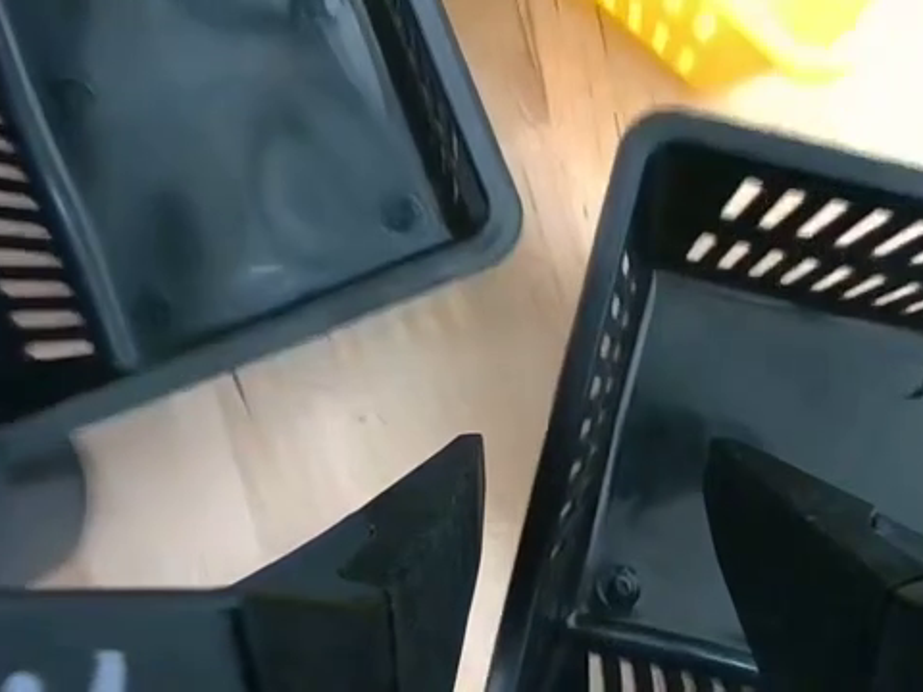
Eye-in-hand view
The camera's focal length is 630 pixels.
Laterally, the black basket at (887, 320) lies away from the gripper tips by 6.4 centimetres right.
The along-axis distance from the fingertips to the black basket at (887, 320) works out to 3.3 centimetres.
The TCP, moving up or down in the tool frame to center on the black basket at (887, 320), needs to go 1.4 centimetres up.
